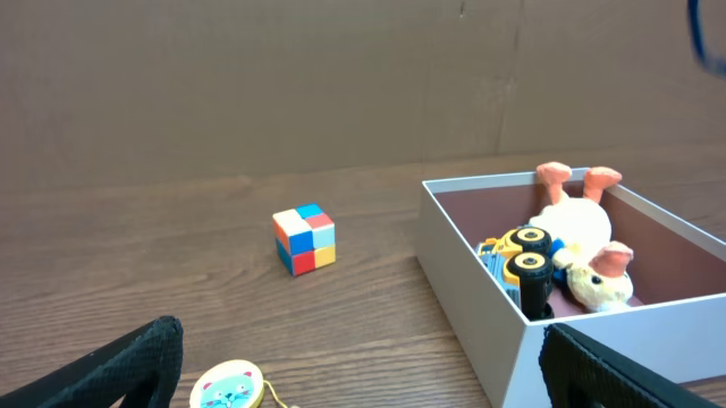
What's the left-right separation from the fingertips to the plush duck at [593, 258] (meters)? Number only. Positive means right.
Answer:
0.20
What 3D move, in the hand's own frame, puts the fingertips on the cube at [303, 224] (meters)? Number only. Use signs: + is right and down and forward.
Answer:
-0.06, 0.11, 0.25
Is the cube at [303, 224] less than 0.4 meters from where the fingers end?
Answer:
Yes.
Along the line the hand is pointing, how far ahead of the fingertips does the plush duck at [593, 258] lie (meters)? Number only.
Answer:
0.20
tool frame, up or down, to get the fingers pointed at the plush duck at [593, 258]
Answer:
down
